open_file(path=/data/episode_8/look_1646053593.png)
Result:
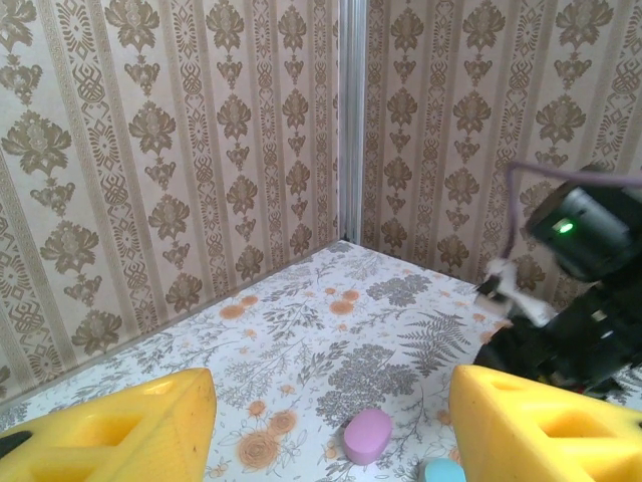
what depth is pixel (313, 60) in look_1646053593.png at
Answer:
The camera is separated from pixel (313, 60) in look_1646053593.png by 744 mm.
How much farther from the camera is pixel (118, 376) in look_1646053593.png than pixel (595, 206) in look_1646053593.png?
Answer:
The depth of pixel (118, 376) in look_1646053593.png exceeds that of pixel (595, 206) in look_1646053593.png by 254 mm.
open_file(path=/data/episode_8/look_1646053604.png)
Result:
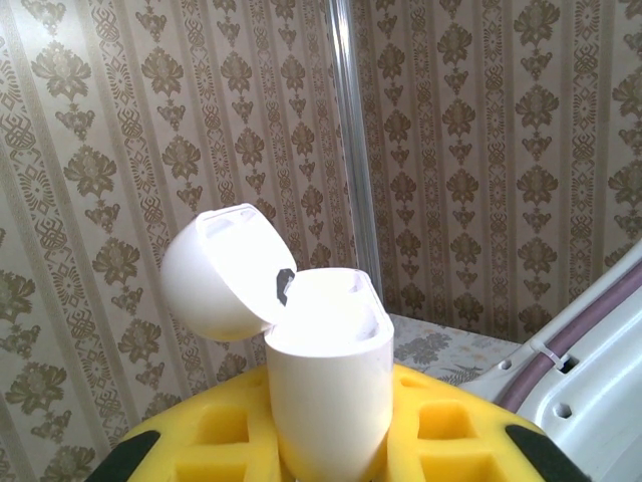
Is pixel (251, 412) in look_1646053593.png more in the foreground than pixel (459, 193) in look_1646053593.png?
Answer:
Yes.
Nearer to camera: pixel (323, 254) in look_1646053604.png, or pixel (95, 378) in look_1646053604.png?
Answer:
Of pixel (323, 254) in look_1646053604.png and pixel (95, 378) in look_1646053604.png, the lower depth value goes to pixel (95, 378) in look_1646053604.png.
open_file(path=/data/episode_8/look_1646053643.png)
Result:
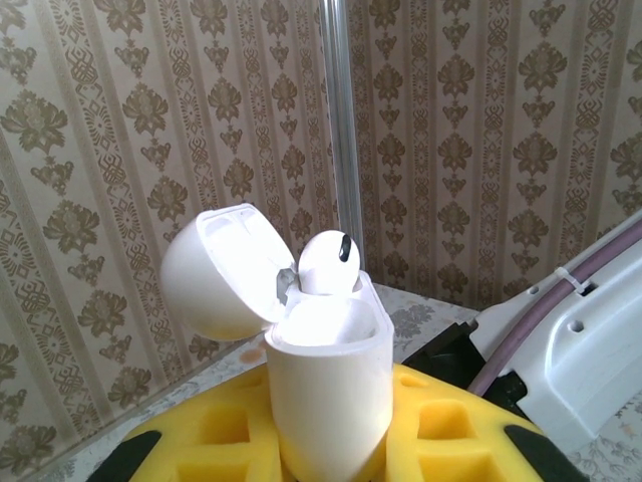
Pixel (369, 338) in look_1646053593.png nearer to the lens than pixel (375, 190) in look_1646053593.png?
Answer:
Yes.
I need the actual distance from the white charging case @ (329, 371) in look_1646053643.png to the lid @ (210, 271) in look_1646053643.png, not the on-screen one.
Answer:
distance from the white charging case @ (329, 371) in look_1646053643.png to the lid @ (210, 271) in look_1646053643.png is roughly 22 mm
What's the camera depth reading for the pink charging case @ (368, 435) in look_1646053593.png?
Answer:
From where the picture was taken, the pink charging case @ (368, 435) in look_1646053593.png is about 401 mm away.
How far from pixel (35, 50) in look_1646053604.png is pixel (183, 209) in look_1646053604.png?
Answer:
Going straight from pixel (183, 209) in look_1646053604.png to pixel (35, 50) in look_1646053604.png covers 287 mm.
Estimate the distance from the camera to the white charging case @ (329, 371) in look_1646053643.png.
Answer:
Along the camera's viewing axis, the white charging case @ (329, 371) in look_1646053643.png is 57 mm out.
